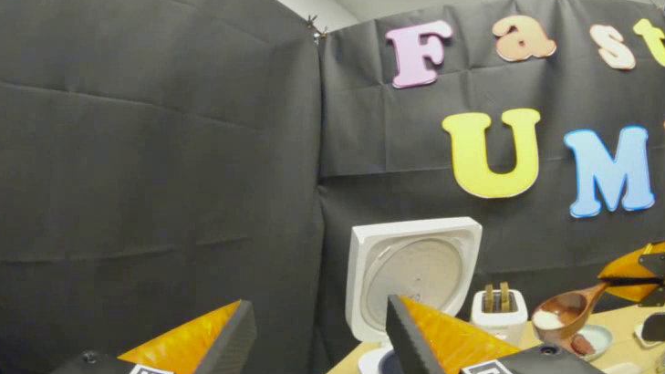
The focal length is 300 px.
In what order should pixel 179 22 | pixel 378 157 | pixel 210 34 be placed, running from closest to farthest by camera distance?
1. pixel 179 22
2. pixel 210 34
3. pixel 378 157

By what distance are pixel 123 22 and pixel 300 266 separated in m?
1.13

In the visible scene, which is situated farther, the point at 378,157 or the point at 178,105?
the point at 378,157

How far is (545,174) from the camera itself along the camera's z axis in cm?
77.6

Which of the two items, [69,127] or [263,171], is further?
[263,171]

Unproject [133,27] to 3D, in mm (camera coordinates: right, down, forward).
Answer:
(-542, -494, 546)

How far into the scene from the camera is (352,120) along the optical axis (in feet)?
3.97

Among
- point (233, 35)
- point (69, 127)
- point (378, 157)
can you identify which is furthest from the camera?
point (378, 157)

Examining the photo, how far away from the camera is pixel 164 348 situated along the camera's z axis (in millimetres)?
85

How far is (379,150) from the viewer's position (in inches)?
44.19

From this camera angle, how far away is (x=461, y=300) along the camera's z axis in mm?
521

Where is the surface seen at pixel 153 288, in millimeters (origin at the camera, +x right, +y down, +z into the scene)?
(-452, 305, 605)

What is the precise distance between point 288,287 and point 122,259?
638mm

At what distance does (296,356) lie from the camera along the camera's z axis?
3.325ft

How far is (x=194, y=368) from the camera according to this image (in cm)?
7.7

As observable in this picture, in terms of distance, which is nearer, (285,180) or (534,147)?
(534,147)

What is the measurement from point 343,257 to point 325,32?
1.33 m

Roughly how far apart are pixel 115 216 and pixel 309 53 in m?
1.19

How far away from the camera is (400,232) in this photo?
0.44m

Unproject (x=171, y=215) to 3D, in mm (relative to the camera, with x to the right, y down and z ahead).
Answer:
(-420, 90, 676)

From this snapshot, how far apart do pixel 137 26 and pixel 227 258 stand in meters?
0.83

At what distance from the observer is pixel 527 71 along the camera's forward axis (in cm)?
82.3

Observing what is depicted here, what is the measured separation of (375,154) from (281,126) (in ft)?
1.27
